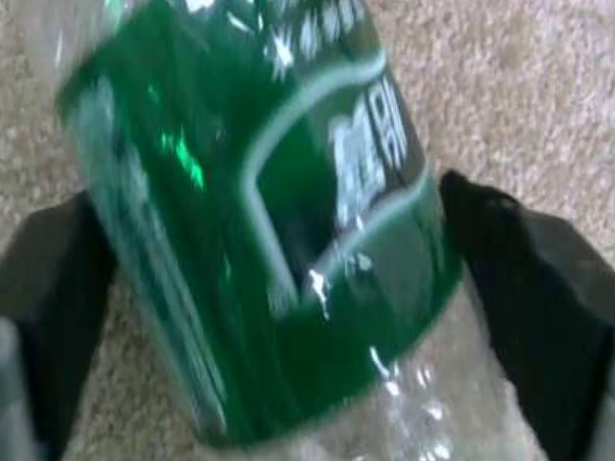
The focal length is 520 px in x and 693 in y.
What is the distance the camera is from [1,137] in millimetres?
112

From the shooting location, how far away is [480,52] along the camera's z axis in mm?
168

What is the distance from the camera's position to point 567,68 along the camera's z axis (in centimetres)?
18.2

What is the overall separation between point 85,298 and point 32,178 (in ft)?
0.106

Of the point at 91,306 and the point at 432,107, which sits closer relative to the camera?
the point at 91,306

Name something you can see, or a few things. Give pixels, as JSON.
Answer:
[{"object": "clear bottle", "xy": [241, 169]}]

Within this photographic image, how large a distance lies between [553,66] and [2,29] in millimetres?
167

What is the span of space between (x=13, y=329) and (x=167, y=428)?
6.3 cm

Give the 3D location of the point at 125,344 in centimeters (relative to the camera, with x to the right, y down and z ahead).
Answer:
(-4.7, 2.2, 12.8)

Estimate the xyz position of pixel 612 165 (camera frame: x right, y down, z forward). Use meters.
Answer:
(0.103, -0.017, 0.188)

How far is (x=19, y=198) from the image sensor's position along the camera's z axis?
11.4cm

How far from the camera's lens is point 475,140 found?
167 mm

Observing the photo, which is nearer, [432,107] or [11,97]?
[11,97]

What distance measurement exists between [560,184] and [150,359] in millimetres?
138

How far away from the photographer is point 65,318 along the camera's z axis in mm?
90

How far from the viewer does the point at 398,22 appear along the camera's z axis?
0.156 meters

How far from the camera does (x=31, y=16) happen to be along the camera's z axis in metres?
0.113
